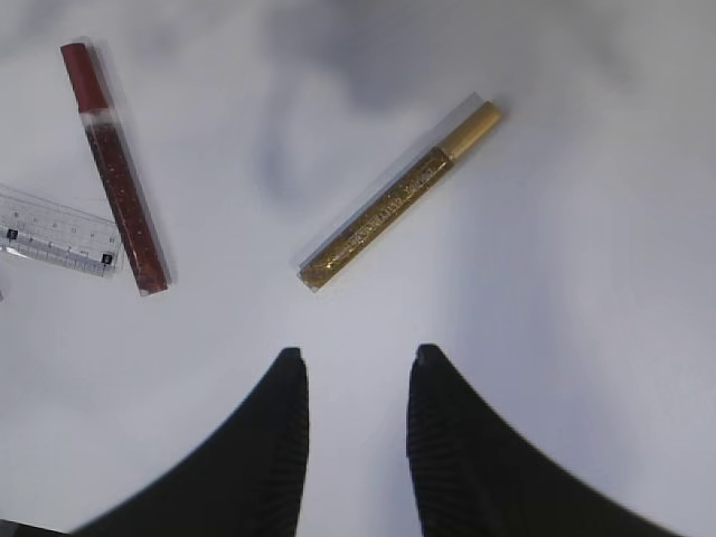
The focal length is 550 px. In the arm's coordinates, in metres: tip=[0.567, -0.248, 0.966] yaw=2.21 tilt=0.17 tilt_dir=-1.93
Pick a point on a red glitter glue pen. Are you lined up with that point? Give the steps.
Red glitter glue pen: pixel (97, 116)
Going straight down, the gripper lands at: (378, 207)
Gap right in the image ≈ -0.143 m
Gap up in the image ≈ 0.043 m
Image right, in the arm's axes = (cos(yaw), sin(yaw)) = (cos(2.21), sin(2.21)) = (-0.597, 0.803)
Image up, in the arm's axes = (-sin(yaw), cos(yaw)) = (-0.803, -0.597)
Move = gap right × image right + gap up × image up = -0.143 × (-0.597, 0.803) + 0.043 × (-0.803, -0.597) = (0.051, -0.140) m
Target = tip + move = (0.567, -0.248) + (0.051, -0.140) = (0.618, -0.388) m
Length of the move = √(0.051² + (-0.140)²) = 0.149 m
Lined up (within 0.02 m)? 0.149 ≥ 0.02, so no
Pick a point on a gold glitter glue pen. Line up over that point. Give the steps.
Gold glitter glue pen: pixel (439, 161)
Going straight down, the gripper lands at: (378, 207)
Gap right in the image ≈ 0.030 m
Gap up in the image ≈ 0.024 m
Image right, in the arm's axes = (cos(yaw), sin(yaw)) = (cos(2.21), sin(2.21)) = (-0.597, 0.803)
Image up, in the arm's axes = (-sin(yaw), cos(yaw)) = (-0.803, -0.597)
Move = gap right × image right + gap up × image up = 0.030 × (-0.597, 0.803) + 0.024 × (-0.803, -0.597) = (-0.037, 0.010) m
Target = tip + move = (0.567, -0.248) + (-0.037, 0.010) = (0.530, -0.238) m
Length of the move = √((-0.037)² + 0.010²) = 0.038 m
Already lined up (within 0.02 m)? 0.038 ≥ 0.02, so no
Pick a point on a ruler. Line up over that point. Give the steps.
Ruler: pixel (60, 235)
Going straight down, the gripper lands at: (378, 207)
Gap right in the image ≈ -0.172 m
Gap up in the image ≈ -0.020 m
Image right, in the arm's axes = (cos(yaw), sin(yaw)) = (cos(2.21), sin(2.21)) = (-0.597, 0.803)
Image up, in the arm's axes = (-sin(yaw), cos(yaw)) = (-0.803, -0.597)
Move = gap right × image right + gap up × image up = -0.172 × (-0.597, 0.803) + (-0.020) × (-0.803, -0.597) = (0.119, -0.126) m
Target = tip + move = (0.567, -0.248) + (0.119, -0.126) = (0.686, -0.374) m
Length of the move = √(0.119² + (-0.126)²) = 0.173 m
Already lined up (within 0.02 m)? 0.173 ≥ 0.02, so no
